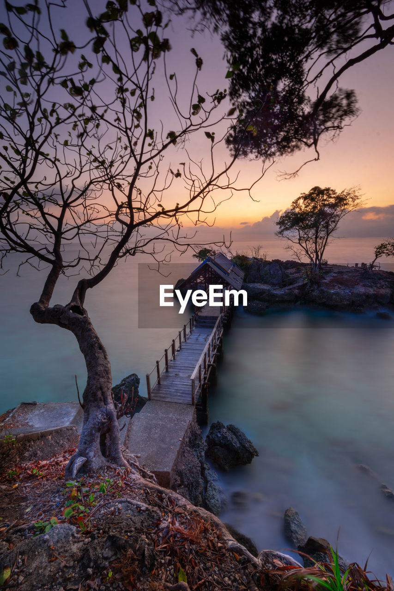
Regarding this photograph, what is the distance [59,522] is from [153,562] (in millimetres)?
1013

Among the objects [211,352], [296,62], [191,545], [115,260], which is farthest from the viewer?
[211,352]

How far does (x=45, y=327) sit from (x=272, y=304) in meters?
25.2

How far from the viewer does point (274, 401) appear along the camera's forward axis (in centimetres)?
1441

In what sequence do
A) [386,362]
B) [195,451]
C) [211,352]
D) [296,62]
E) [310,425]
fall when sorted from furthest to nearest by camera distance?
1. [386,362]
2. [211,352]
3. [310,425]
4. [195,451]
5. [296,62]

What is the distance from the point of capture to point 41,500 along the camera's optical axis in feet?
9.58

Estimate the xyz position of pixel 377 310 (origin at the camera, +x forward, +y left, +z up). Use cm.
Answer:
(2798, -1988, -171)

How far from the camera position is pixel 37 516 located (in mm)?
2629

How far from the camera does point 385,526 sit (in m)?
8.08

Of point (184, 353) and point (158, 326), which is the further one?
point (158, 326)

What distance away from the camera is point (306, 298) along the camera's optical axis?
30656 mm

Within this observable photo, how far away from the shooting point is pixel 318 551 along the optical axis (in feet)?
22.4

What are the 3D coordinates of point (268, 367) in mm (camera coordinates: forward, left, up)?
(18359, -5183, -5233)

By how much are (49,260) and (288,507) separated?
10431mm

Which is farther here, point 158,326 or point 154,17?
point 158,326

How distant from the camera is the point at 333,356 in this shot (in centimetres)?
2047

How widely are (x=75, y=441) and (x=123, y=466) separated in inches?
152

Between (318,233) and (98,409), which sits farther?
(318,233)

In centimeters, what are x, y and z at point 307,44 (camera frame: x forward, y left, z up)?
(321, -140, 318)

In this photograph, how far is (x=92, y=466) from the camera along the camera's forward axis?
3.54 metres

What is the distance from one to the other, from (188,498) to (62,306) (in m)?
7.05

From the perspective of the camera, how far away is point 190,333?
17078 mm

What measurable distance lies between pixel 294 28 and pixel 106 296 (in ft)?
128
